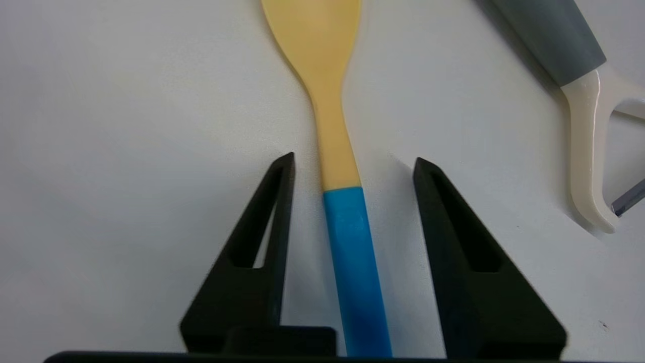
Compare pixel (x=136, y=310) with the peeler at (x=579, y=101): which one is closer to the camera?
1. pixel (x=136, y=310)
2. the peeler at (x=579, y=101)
1
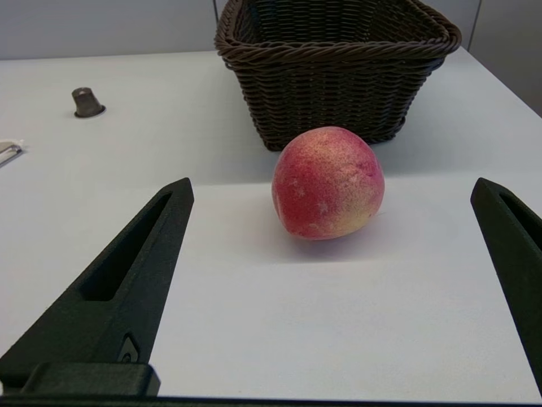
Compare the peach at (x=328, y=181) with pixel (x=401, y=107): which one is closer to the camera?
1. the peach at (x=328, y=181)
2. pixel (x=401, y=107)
1
